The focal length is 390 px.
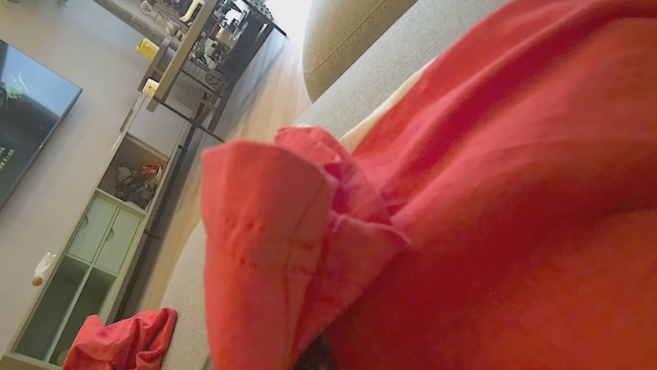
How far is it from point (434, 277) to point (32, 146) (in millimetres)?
2839

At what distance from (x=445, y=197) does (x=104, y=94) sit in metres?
3.35

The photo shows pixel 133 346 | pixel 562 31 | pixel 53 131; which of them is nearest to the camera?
pixel 562 31

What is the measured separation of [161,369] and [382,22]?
1.545ft

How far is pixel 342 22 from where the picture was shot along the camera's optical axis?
0.56 meters

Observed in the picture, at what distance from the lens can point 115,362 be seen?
1.061ft

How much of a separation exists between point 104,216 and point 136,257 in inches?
12.77

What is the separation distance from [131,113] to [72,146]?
1.524ft

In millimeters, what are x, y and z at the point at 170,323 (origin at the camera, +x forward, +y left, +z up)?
(361, 159, -139)

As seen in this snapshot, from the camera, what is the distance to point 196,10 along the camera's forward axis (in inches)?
108.78

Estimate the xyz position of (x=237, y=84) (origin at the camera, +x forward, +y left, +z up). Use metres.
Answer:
(2.799, 0.644, 0.703)

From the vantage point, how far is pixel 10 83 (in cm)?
232.3

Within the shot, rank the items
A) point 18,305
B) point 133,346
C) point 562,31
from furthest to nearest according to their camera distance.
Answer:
point 18,305
point 133,346
point 562,31

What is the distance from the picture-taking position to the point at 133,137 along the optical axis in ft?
8.14

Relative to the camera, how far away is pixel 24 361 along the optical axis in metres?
1.48

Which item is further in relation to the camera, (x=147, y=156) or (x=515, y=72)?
(x=147, y=156)

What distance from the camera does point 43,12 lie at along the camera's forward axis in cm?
284.8

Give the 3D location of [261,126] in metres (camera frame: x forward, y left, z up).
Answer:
(1.885, 0.323, 0.278)

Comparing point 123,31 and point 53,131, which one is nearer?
point 53,131

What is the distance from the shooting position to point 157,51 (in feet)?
9.76

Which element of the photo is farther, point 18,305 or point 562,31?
point 18,305

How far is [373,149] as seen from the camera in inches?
7.28

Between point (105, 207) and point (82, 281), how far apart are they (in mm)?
457
